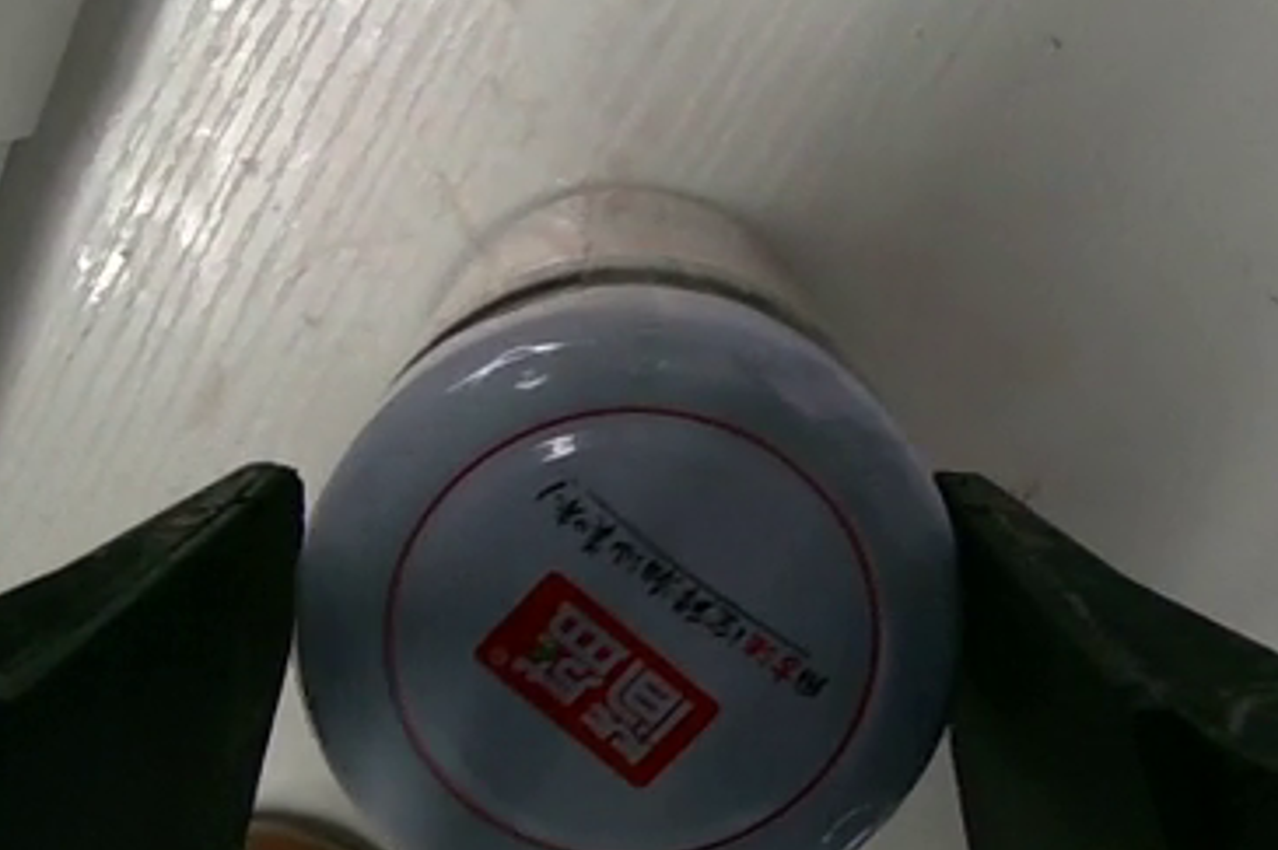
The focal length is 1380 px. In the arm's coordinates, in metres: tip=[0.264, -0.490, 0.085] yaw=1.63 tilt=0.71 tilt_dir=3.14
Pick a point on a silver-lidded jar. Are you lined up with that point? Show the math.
Silver-lidded jar: at (624, 648)
Where the gripper would land, going straight down: (607, 499)
Error right in the picture: about 0.001 m
Error up in the picture: about -0.005 m
Picture right, in the arm's axes = (cos(yaw), sin(yaw)) = (cos(1.63), sin(1.63)) = (-0.059, 0.998)
Picture up, in the arm's axes = (-sin(yaw), cos(yaw)) = (-0.998, -0.059)
Move = error right * picture right + error up * picture up = 0.001 * (-0.059, 0.998) + (-0.005) * (-0.998, -0.059) = (0.005, 0.001) m
Goal = tip + move = (0.264, -0.490) + (0.005, 0.001) = (0.269, -0.489) m
Length of the move = sqrt(0.005^2 + 0.001^2) = 0.005 m
Lined up (within 0.02 m)? 0.005 < 0.02, so yes
